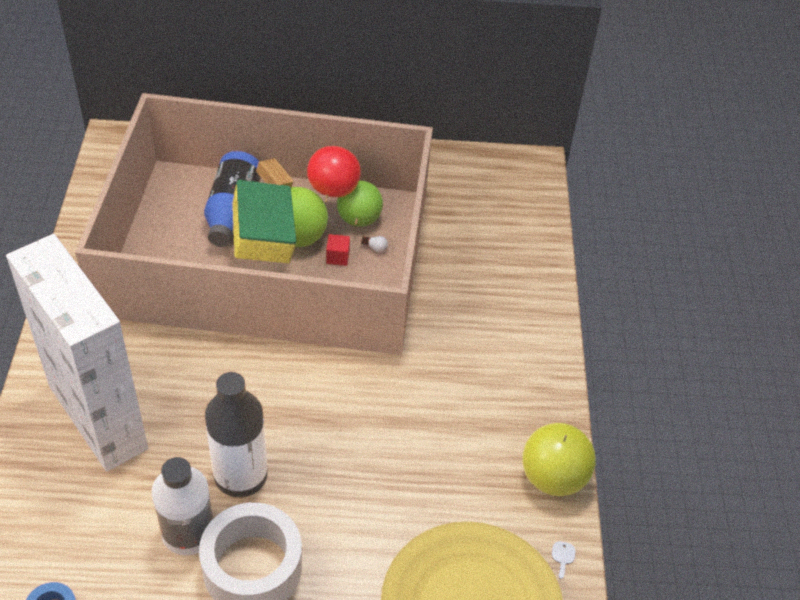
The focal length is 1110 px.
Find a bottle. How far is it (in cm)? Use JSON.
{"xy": [236, 437], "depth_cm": 116.2}
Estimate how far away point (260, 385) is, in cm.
135.7
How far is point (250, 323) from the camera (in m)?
1.386
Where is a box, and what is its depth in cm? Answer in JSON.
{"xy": [80, 350], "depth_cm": 110.2}
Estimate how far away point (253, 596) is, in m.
1.134
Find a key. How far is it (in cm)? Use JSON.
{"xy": [563, 555], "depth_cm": 122.6}
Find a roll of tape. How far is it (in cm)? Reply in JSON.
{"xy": [242, 528], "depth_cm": 120.6}
